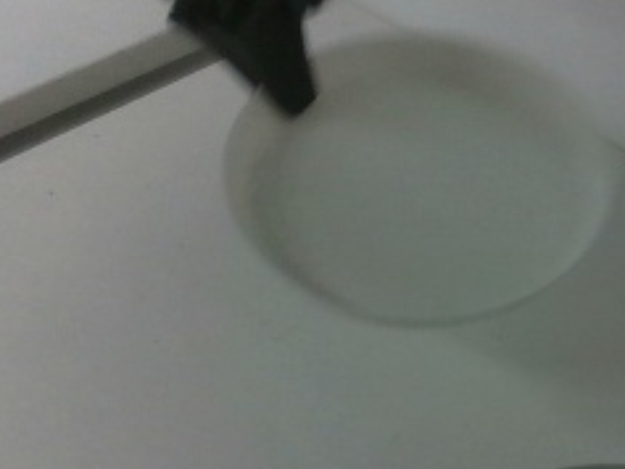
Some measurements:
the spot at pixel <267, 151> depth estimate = 594 mm
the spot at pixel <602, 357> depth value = 601 mm
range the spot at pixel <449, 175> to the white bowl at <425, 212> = 24 mm
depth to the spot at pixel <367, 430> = 582 mm
